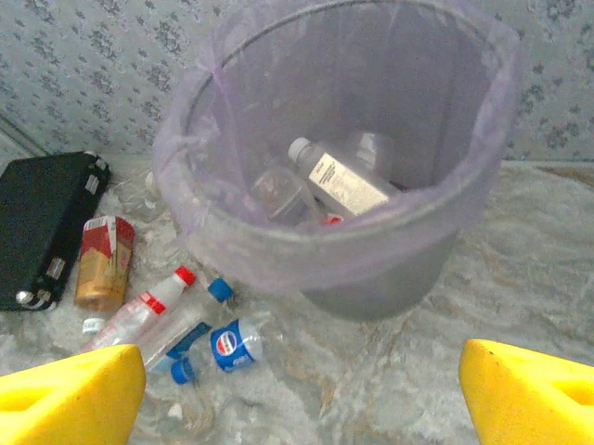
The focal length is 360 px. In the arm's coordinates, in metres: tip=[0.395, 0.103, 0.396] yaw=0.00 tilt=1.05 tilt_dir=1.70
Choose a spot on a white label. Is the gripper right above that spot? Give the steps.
White label: pixel (335, 178)
Spot straight below the gripper: (380, 437)
Offset right in the picture: about -0.005 m
Offset up in the picture: about 0.228 m
Picture right, in the arm's axes = (cos(yaw), sin(yaw)) = (cos(0.00), sin(0.00)) = (1.000, 0.000)
Picture up, in the arm's axes = (-sin(yaw), cos(yaw)) = (0.000, 1.000)
Move = offset right * picture right + offset up * picture up = -0.005 * (1.000, 0.000) + 0.228 * (0.000, 1.000) = (-0.005, 0.228) m
Goal = tip + move = (0.395, 0.103) + (-0.005, 0.228) = (0.390, 0.331) m
Distance to move = sqrt((-0.005)^2 + 0.228^2) = 0.228 m
Lined up (within 0.02 m)? 0.228 >= 0.02, so no
